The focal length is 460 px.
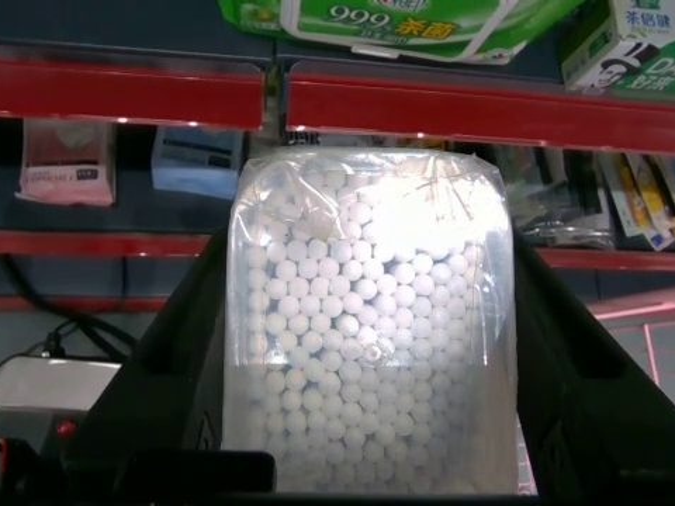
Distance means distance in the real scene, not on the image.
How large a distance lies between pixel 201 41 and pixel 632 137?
30.6cm

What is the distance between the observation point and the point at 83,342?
1087 millimetres

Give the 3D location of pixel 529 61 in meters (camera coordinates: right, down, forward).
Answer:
(0.125, -0.125, 0.303)

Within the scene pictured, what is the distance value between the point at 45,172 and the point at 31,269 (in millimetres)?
501

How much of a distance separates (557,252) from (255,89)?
61.3 cm

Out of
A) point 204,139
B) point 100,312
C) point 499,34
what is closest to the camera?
point 499,34

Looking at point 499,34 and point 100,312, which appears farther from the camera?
point 100,312

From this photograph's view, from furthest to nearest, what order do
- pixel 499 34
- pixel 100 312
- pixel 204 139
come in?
pixel 100 312, pixel 204 139, pixel 499 34

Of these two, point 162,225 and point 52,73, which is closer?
point 52,73

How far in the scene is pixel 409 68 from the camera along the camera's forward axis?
0.286 metres

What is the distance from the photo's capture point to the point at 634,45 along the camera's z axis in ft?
0.879

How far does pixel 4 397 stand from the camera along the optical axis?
0.893 m

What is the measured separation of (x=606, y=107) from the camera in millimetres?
320

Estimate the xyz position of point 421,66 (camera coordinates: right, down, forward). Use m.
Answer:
(0.052, -0.116, 0.290)

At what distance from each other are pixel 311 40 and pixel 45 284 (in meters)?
0.985

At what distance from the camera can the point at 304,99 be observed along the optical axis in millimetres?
291

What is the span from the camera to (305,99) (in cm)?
29.1

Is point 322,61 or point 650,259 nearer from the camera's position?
point 322,61

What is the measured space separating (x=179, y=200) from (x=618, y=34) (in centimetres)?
56.5

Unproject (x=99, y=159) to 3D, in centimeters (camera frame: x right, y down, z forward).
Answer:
(-32.5, -12.7, 61.9)

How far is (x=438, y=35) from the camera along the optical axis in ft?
0.830

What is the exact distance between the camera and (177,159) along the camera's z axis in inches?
24.95

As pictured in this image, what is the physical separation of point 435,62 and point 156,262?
0.882 m
